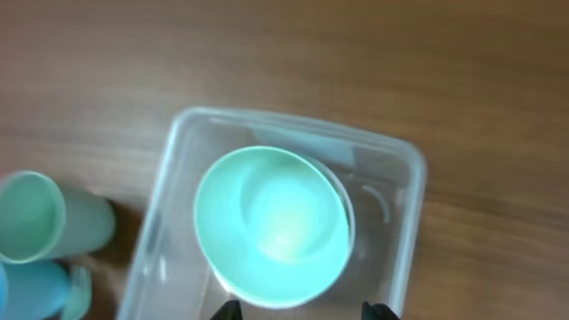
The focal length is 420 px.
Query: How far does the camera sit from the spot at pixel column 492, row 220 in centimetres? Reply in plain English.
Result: The spot at pixel column 492, row 220 has a depth from the camera of 33.0 cm.
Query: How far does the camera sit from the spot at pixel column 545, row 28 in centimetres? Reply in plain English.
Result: The spot at pixel column 545, row 28 has a depth from the camera of 35.1 cm.
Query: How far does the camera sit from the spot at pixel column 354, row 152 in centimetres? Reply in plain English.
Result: The spot at pixel column 354, row 152 has a depth from the camera of 30.2 cm.
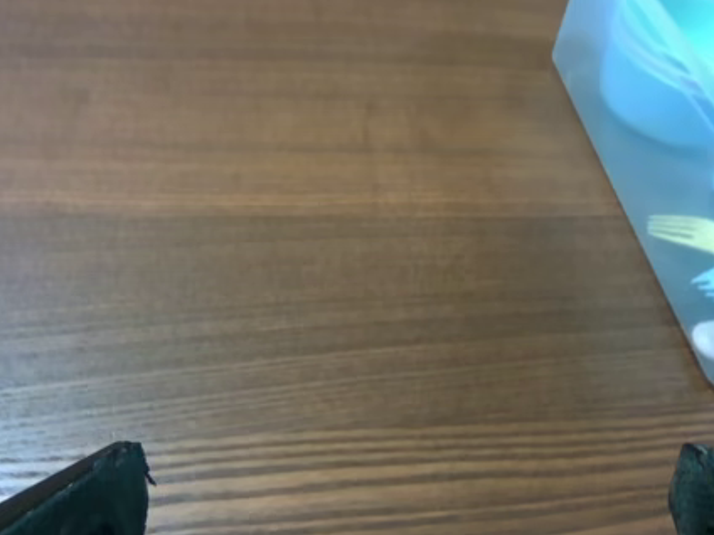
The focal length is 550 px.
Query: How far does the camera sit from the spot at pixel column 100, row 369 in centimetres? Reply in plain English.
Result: The spot at pixel column 100, row 369 has a depth from the camera of 22.6 cm.
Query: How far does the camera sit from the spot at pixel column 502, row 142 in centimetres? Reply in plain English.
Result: The spot at pixel column 502, row 142 has a depth from the camera of 34.6 cm.
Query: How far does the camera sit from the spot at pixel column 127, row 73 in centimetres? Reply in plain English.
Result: The spot at pixel column 127, row 73 has a depth from the camera of 34.9 cm.
